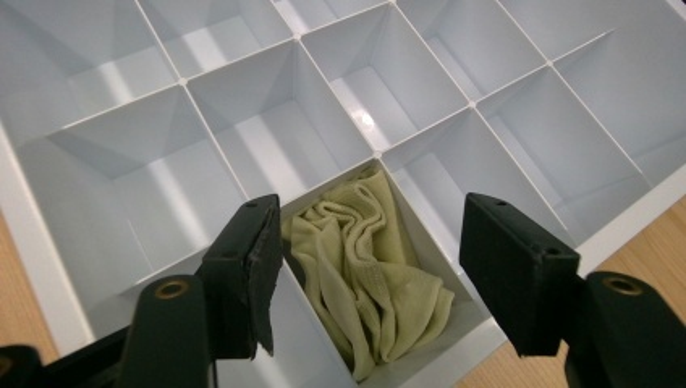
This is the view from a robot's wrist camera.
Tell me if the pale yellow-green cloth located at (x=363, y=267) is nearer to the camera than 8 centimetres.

no

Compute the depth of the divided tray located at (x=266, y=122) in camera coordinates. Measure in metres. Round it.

0.22 metres or so.

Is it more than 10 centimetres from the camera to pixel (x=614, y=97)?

yes

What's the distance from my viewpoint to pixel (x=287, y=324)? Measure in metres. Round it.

The camera is 0.18 metres from pixel (x=287, y=324).

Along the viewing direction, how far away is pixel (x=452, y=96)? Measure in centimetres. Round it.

Looks like 19 centimetres.

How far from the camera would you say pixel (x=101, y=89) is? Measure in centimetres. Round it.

21 centimetres.

